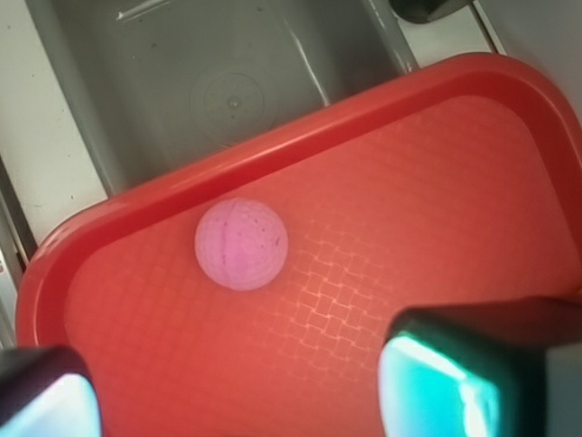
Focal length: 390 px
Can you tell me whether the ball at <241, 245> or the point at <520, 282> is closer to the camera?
The ball at <241, 245> is nearer the lens.

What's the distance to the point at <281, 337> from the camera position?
It's about 19.1 cm away.

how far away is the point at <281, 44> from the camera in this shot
Roughly 21.4 cm.

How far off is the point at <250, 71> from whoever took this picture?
I'd estimate 21.1 cm.

